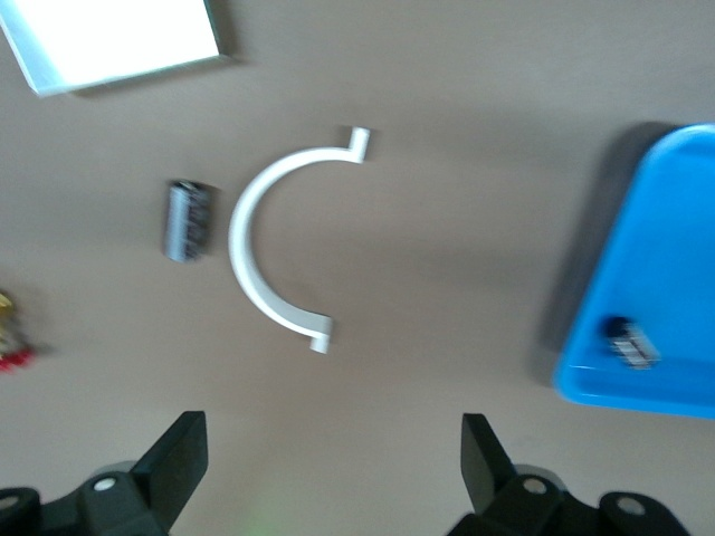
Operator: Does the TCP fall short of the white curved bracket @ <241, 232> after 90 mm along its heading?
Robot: yes
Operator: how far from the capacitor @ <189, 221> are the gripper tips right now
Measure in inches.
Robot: around 9.5 in
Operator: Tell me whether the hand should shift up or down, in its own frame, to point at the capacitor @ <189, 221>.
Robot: up
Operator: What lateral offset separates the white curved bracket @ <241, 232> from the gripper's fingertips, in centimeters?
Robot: left: 8.8 cm
